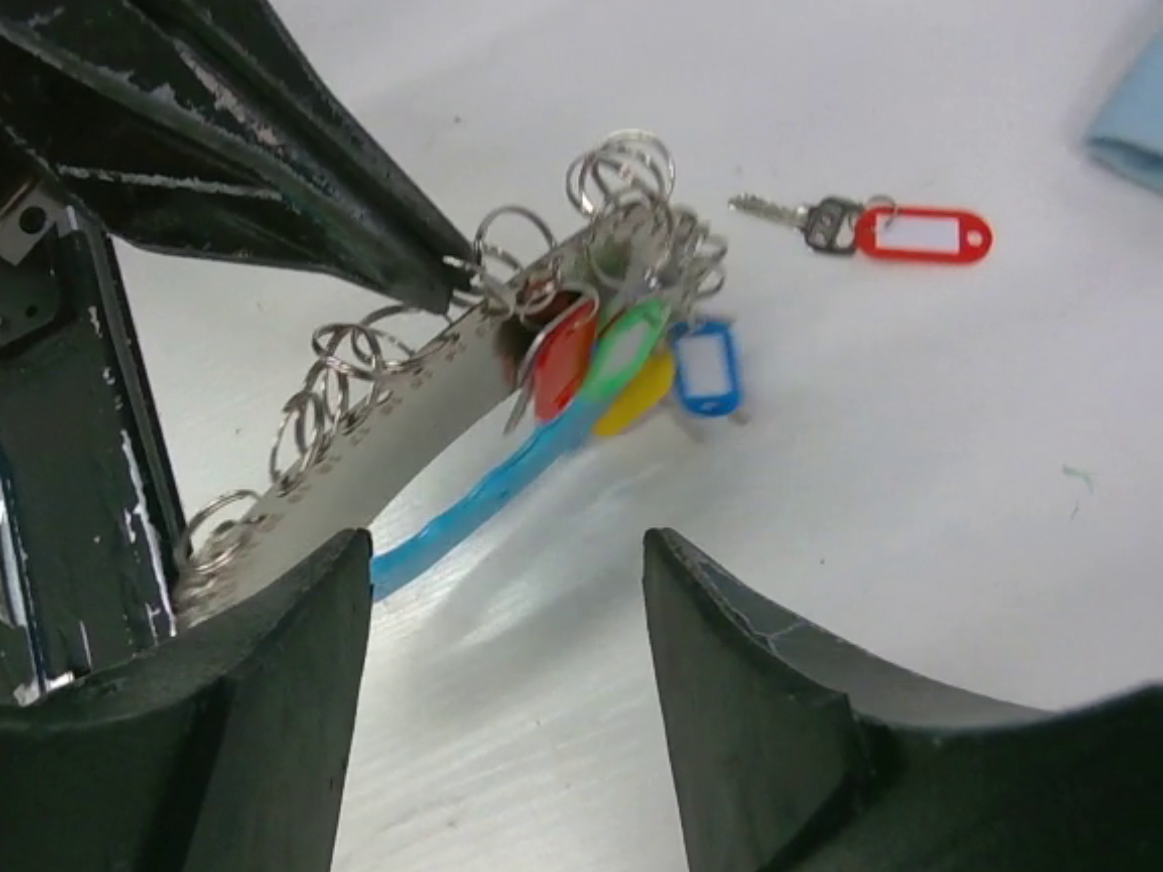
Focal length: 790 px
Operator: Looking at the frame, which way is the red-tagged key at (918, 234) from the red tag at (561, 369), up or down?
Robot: Up
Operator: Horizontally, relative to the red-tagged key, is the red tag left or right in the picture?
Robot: Left
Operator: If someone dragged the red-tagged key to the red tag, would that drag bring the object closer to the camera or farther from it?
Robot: Closer
